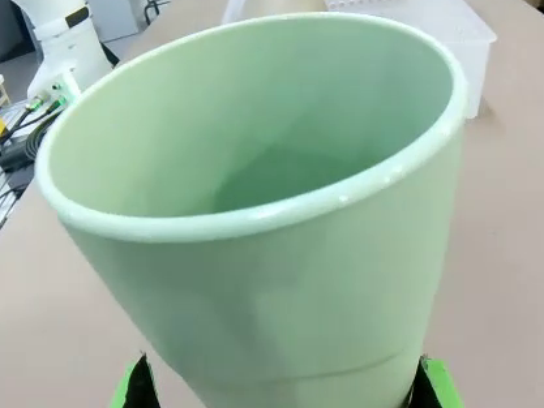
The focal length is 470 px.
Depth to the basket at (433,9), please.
43.2 cm
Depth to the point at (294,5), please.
39.0 cm
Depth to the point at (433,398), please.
10.7 cm
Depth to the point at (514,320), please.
20.9 cm
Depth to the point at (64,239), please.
33.0 cm
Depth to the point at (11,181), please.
69.6 cm
